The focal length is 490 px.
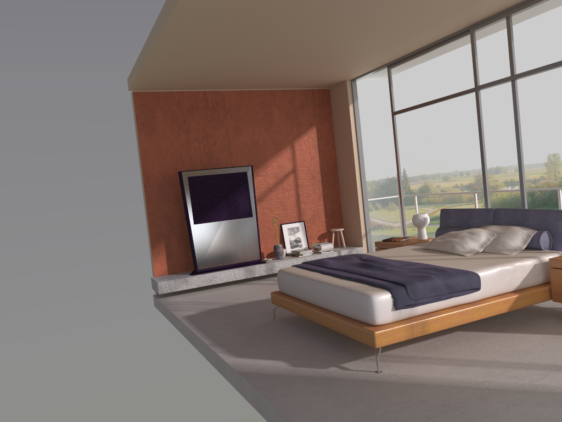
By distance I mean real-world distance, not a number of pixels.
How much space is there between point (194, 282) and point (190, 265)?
616 millimetres

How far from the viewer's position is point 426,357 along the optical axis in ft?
12.5

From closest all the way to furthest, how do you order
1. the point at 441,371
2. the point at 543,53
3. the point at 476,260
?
1. the point at 441,371
2. the point at 476,260
3. the point at 543,53

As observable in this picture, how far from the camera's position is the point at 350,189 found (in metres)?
8.62

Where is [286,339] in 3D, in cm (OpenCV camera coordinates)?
(5, 122, 464)

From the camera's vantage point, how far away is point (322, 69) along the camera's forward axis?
7.38 meters

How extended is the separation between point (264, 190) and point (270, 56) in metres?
2.60

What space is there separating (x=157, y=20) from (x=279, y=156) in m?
3.75

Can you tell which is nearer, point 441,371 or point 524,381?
point 524,381

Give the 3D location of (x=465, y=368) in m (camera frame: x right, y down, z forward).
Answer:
(1.34, 1.14, 3.52)

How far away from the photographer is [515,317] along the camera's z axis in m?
4.55

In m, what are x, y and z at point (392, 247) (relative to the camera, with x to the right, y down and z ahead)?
(1.46, 0.48, 6.37)

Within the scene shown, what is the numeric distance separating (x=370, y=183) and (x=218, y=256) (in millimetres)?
18531

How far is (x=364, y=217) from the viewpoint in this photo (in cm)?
848

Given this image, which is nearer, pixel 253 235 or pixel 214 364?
pixel 214 364

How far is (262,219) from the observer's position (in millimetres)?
8328

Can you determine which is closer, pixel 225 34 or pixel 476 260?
pixel 476 260

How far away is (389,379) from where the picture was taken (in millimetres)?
3459

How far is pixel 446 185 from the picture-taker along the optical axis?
24.1 metres

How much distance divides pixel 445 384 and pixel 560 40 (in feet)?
79.1

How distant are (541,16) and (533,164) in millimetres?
6793

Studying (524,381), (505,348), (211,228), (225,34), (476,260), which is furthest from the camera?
(211,228)

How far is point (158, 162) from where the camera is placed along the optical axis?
300 inches
